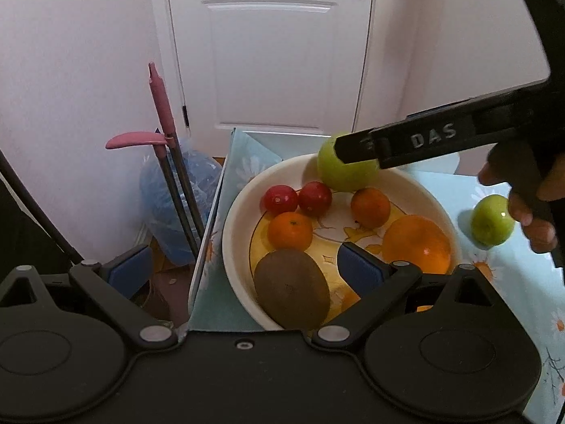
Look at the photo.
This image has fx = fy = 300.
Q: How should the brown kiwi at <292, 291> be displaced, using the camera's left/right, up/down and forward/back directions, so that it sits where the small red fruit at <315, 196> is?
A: Right: 3.0 cm, up: 5.8 cm and forward: 7.4 cm.
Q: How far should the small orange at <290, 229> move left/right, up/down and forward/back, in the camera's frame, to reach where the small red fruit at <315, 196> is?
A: Right: 2.6 cm, up: 2.3 cm and forward: 3.1 cm.
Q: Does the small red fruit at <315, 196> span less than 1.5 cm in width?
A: Nope.
